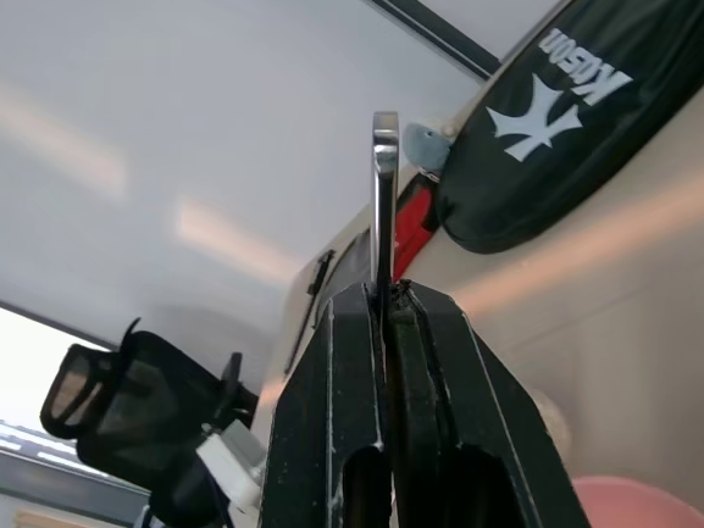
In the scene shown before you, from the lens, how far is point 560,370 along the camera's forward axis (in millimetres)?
321

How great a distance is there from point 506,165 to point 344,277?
333 millimetres

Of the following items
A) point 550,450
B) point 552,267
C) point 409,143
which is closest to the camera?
point 550,450

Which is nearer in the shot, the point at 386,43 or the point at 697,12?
the point at 697,12

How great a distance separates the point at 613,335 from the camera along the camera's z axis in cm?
29.9

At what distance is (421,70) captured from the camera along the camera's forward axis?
83.7cm

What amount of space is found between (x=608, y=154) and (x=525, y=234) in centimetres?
8.8

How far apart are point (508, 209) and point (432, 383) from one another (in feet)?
1.21

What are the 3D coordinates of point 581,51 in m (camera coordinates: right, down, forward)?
(0.195, -0.181, 0.404)

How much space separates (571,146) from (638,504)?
0.25 m

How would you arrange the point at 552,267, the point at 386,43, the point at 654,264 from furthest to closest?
the point at 386,43 → the point at 552,267 → the point at 654,264

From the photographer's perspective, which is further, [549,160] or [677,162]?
[549,160]

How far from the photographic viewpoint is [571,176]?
363mm

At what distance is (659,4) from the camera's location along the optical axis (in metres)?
0.34

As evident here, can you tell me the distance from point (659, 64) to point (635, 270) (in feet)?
0.46

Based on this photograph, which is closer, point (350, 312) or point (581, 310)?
point (350, 312)

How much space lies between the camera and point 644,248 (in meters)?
0.31

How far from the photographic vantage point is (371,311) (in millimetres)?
79

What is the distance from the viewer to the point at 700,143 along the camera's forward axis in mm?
304

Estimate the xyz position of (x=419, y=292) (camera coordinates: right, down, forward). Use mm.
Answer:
(12, 5, 87)

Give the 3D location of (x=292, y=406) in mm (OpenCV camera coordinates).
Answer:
(-8, 19, 64)

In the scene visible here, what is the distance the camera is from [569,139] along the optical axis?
1.215ft
